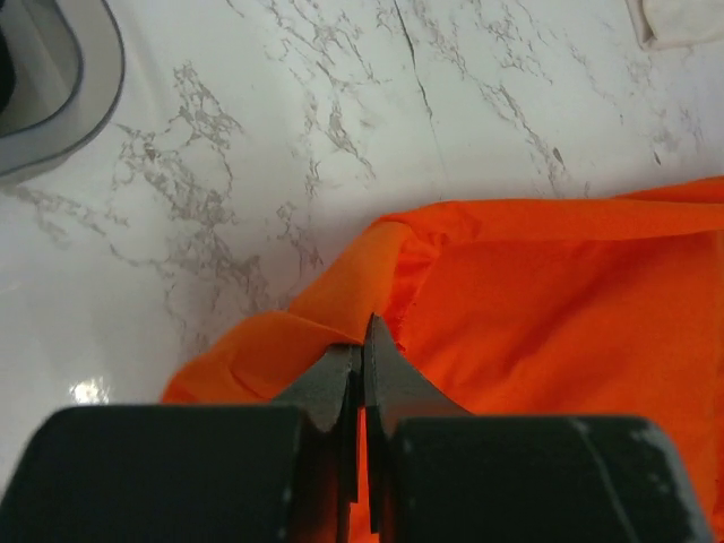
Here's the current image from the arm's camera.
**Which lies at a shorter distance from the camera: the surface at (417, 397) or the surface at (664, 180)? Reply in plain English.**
The surface at (417, 397).

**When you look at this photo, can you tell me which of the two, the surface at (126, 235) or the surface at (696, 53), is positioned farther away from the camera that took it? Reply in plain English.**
My answer is the surface at (696, 53).

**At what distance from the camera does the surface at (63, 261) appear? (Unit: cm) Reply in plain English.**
The depth is 21.6 centimeters.

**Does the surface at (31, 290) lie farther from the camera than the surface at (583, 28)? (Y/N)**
N

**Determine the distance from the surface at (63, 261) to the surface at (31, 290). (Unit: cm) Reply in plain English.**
My estimate is 1.9 centimeters.

